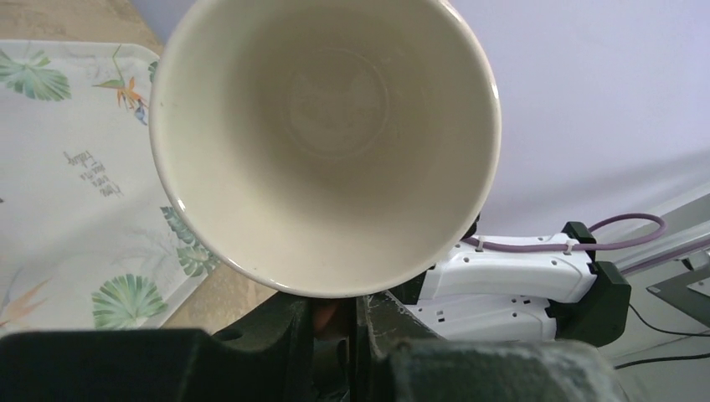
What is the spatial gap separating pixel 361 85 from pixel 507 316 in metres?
0.379

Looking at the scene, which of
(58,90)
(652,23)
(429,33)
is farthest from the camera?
(652,23)

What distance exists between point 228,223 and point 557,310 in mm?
413

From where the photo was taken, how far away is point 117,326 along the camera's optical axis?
327 mm

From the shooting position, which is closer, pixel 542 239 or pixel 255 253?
pixel 255 253

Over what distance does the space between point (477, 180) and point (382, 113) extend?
4.9 cm

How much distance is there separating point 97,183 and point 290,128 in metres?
0.350

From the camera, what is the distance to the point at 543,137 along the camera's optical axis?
0.670 meters

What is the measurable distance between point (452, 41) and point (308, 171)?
65mm

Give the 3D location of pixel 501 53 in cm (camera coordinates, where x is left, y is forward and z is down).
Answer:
(-23.7, 59.9, -25.3)

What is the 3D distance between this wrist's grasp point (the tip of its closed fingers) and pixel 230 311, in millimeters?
364

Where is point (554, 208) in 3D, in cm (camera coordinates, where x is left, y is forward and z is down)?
(-40.1, 73.9, 0.9)

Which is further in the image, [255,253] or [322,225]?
[322,225]

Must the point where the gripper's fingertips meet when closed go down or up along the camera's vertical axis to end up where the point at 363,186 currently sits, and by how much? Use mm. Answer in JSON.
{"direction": "up", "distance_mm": 31}

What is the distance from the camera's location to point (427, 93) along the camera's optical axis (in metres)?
0.110

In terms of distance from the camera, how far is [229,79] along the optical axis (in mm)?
101

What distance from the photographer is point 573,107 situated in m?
0.644

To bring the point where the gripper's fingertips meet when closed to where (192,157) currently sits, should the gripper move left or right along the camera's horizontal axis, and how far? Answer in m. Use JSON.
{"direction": "left", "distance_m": 0.036}

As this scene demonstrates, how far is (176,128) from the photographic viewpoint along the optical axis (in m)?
0.087

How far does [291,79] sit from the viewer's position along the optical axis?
0.396 ft

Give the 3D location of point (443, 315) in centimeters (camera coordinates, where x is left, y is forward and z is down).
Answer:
(-10.2, 44.1, 13.6)

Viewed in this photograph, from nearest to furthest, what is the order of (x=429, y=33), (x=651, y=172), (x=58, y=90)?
1. (x=429, y=33)
2. (x=58, y=90)
3. (x=651, y=172)

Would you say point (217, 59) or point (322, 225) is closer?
point (217, 59)

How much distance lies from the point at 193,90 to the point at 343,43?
48 millimetres

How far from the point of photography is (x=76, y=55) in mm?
430

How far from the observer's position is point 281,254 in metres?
0.100

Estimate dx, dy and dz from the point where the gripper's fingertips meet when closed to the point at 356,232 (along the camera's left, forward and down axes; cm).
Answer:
(-0.6, -3.5, -1.6)
